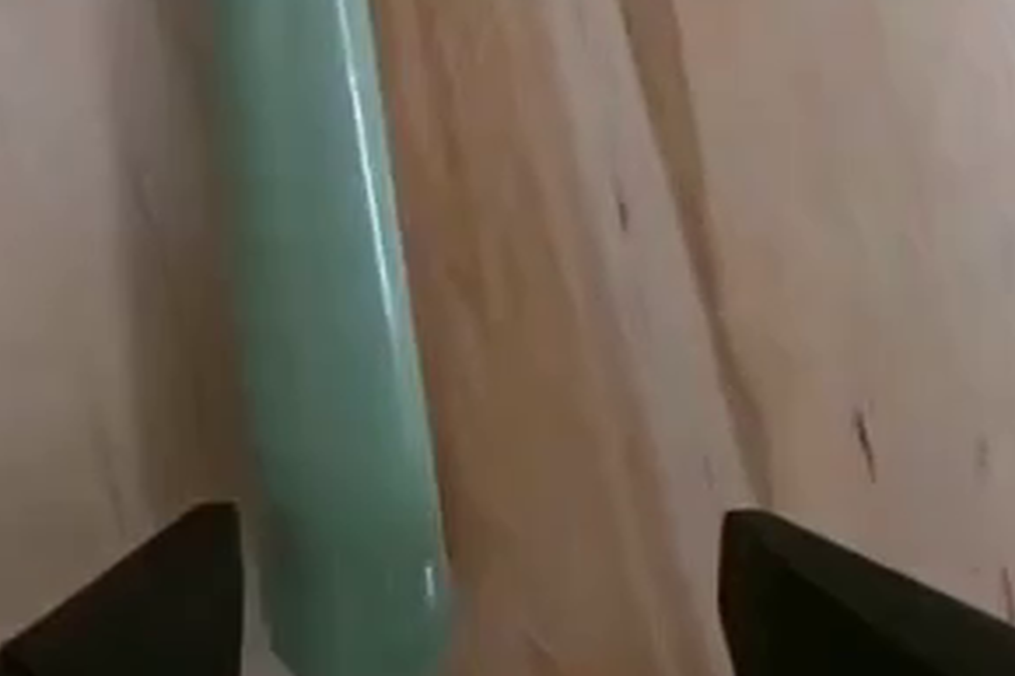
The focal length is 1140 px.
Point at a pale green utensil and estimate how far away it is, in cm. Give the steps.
Location: (330, 359)
Opposite edges: (236, 219), (393, 204)
Apparent size = √((393 − 236)² + (219 − 204)²) = 158 px
Actual size ≈ 1.5 cm
Depth = focal length × actual size / apparent size = 1140 × 1.5 / 158 = 10.8 cm
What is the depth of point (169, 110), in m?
0.116
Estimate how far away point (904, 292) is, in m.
0.125
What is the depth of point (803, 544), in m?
0.096
